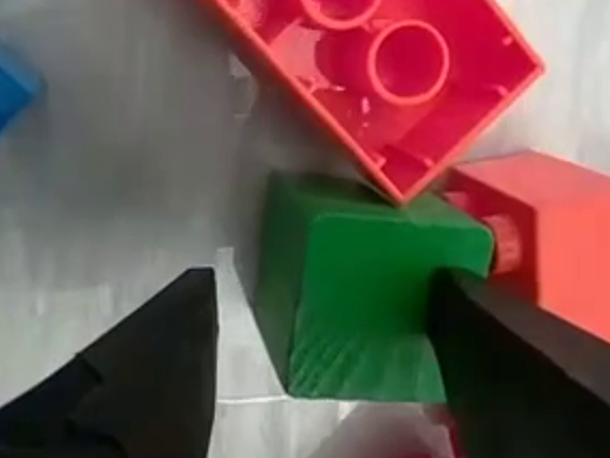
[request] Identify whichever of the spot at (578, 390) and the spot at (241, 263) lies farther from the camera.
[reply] That would be the spot at (241, 263).
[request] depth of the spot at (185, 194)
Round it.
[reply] Looks like 5 in.
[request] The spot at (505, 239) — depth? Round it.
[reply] I'd say 4 in.
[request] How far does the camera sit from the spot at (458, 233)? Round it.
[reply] 4 in or so.
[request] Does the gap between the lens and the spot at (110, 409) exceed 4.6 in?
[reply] No.
